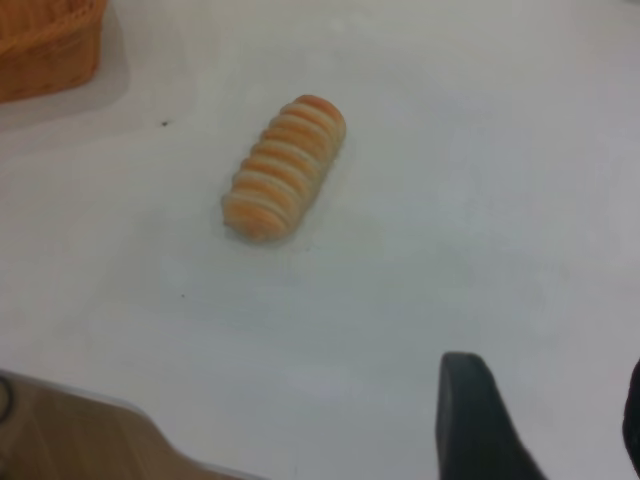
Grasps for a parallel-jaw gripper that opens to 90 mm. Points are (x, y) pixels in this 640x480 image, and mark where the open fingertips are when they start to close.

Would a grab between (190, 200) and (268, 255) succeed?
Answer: No

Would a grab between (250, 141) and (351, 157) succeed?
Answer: Yes

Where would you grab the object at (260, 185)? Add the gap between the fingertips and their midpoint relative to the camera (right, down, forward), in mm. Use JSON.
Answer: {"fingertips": [[243, 155], [332, 191]], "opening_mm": 83, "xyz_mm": [-23, -61, 512]}

